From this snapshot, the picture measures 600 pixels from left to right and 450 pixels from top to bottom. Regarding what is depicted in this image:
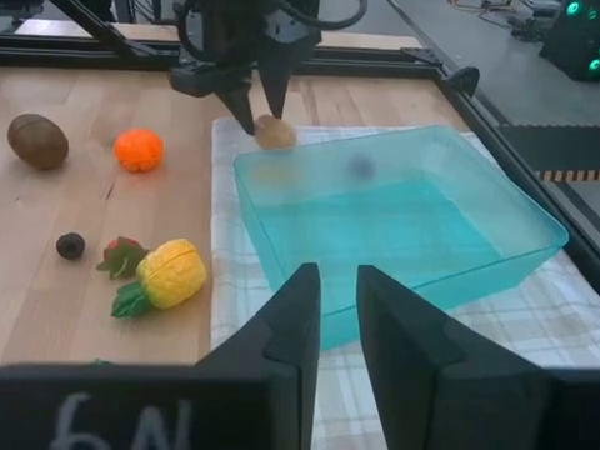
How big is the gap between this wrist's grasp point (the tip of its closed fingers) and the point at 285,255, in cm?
28.2

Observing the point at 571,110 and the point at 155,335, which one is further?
the point at 571,110

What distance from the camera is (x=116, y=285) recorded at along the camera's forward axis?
0.348 metres

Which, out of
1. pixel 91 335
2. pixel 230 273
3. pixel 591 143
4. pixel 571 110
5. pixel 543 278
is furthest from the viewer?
pixel 571 110

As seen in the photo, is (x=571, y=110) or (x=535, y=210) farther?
(x=571, y=110)

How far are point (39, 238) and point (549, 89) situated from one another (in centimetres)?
298.3

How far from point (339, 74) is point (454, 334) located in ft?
2.171

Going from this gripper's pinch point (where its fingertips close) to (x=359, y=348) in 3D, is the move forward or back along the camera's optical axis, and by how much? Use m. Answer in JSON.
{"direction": "forward", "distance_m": 0.218}

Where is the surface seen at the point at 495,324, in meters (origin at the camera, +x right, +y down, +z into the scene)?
(0.172, 0.087, 0.356)

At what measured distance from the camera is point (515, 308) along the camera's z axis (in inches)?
14.55

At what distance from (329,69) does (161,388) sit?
2.255ft

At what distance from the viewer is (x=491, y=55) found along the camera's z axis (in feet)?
9.378

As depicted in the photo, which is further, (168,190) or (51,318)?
(168,190)

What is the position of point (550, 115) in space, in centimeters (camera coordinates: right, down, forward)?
(143.3, -62.5, 229.1)

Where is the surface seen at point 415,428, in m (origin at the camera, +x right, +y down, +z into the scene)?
(0.019, 0.034, 0.068)

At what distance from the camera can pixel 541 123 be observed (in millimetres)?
2220

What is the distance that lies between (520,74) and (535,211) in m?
2.802

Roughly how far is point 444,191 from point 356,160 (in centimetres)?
11.8

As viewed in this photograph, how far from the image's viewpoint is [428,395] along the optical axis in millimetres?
62

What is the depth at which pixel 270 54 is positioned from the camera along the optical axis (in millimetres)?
409

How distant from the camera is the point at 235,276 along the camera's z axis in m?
0.359

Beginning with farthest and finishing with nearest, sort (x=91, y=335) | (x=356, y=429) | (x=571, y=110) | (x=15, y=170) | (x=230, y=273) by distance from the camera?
(x=571, y=110), (x=15, y=170), (x=230, y=273), (x=91, y=335), (x=356, y=429)

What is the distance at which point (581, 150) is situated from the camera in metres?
2.054

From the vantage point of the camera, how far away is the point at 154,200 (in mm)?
425

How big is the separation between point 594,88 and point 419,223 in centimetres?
298.5

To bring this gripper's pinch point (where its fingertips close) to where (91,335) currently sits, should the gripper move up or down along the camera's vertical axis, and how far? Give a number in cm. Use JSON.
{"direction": "down", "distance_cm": 6.9}

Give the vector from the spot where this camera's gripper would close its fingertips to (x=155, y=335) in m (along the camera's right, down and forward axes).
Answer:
(-0.124, 0.070, 0.208)
